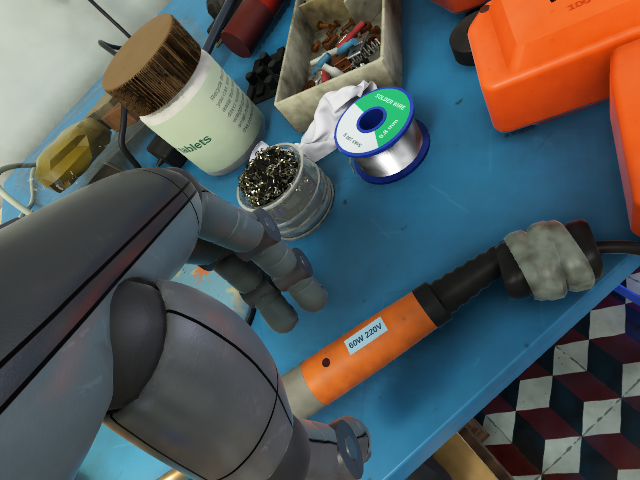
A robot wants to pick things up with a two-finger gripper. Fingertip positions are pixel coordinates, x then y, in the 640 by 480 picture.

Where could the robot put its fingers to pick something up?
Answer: [[339, 176], [437, 110]]

